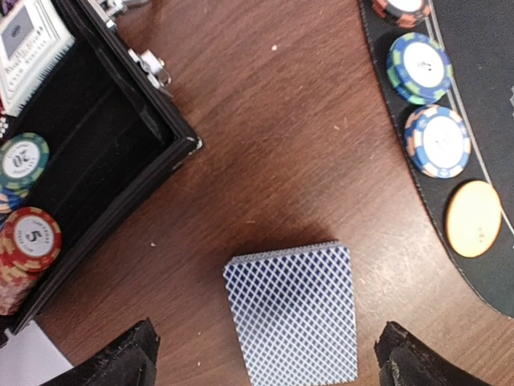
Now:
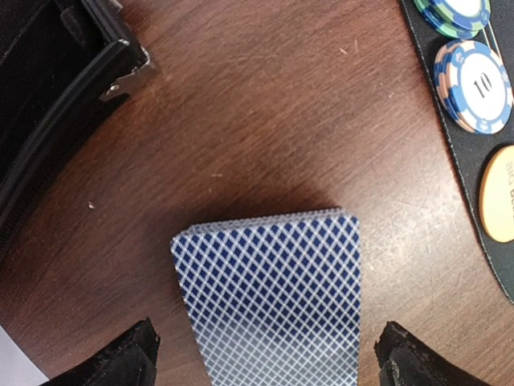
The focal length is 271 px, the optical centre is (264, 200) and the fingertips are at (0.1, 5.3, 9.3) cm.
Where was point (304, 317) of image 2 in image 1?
[315, 317]
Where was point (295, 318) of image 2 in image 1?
[309, 318]
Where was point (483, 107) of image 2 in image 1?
[443, 158]
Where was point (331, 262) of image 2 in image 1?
[331, 278]
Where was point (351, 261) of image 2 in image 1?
[345, 277]
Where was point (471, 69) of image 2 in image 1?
[432, 131]
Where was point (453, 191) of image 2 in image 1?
[423, 222]
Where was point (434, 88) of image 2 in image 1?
[404, 147]
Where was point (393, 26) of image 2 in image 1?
[374, 102]
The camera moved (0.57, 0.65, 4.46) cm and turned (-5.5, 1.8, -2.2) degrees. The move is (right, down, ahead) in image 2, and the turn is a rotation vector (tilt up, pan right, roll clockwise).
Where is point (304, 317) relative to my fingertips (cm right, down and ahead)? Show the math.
Match in image 1: (315, 317)
Lens distortion: too large to triangulate
Depth ~ 8.9 cm
Right of the camera ~ 1.4 cm
Down from the camera ~ 4.1 cm
From the fingertips = (right, down, depth) - fingertips = (1.4, 4.1, 8.9) - (0.1, 5.3, 9.3) = (1.3, -1.2, -0.4) cm
Between the fingers? maybe
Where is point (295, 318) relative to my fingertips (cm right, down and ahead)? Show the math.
Match in image 1: (309, 318)
Lens distortion: too large to triangulate
Depth ~ 8.9 cm
Right of the camera ~ 1.1 cm
Down from the camera ~ 4.1 cm
From the fingertips = (right, down, depth) - fingertips = (1.1, 4.1, 8.9) - (0.1, 5.3, 9.3) = (1.0, -1.2, -0.4) cm
Between the fingers? maybe
